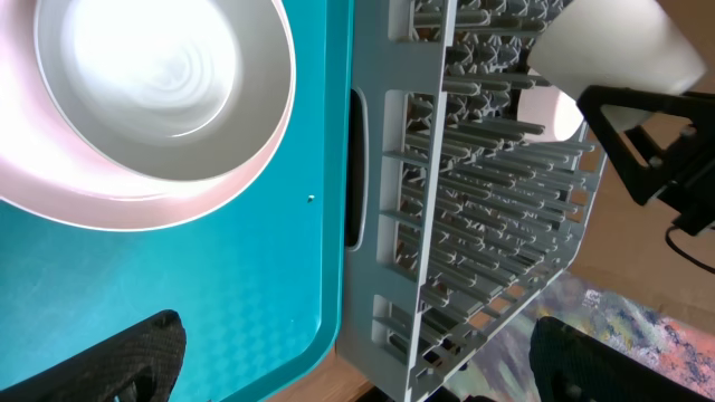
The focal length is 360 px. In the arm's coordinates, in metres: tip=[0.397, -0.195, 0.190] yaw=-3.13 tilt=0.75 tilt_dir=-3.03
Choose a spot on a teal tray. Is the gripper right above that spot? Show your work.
Teal tray: pixel (241, 268)
Where the gripper would land: (170, 185)
Error right in the picture ≈ 0.054 m
Error up in the picture ≈ -0.098 m
Picture right, in the arm's axes = (cos(yaw), sin(yaw)) = (cos(-3.13), sin(-3.13)) = (-1.000, -0.012)
Picture up, in the arm's axes = (-sin(yaw), cos(yaw)) = (0.012, -1.000)
Move = error right · picture right + error up · picture up = 0.054 · (-1.000, -0.012) + (-0.098) · (0.012, -1.000) = (-0.055, 0.097) m
Target = tip + move = (0.397, -0.195) + (-0.055, 0.097) = (0.342, -0.098) m
Distance to move = √((-0.055)² + 0.097²) = 0.112 m
Lined up (within 0.02 m)? 0.112 ≥ 0.02, so no
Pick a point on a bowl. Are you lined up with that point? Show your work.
Bowl: pixel (168, 70)
Where the gripper would land: (170, 185)
Error right in the picture ≈ 0.021 m
Error up in the picture ≈ 0.057 m
Picture right, in the arm's axes = (cos(yaw), sin(yaw)) = (cos(-3.13), sin(-3.13)) = (-1.000, -0.012)
Picture up, in the arm's axes = (-sin(yaw), cos(yaw)) = (0.012, -1.000)
Move = error right · picture right + error up · picture up = 0.021 · (-1.000, -0.012) + 0.057 · (0.012, -1.000) = (-0.020, -0.057) m
Target = tip + move = (0.397, -0.195) + (-0.020, -0.057) = (0.377, -0.252) m
Distance to move = √((-0.020)² + (-0.057)²) = 0.060 m
Lined up (within 0.02 m)? 0.060 ≥ 0.02, so no
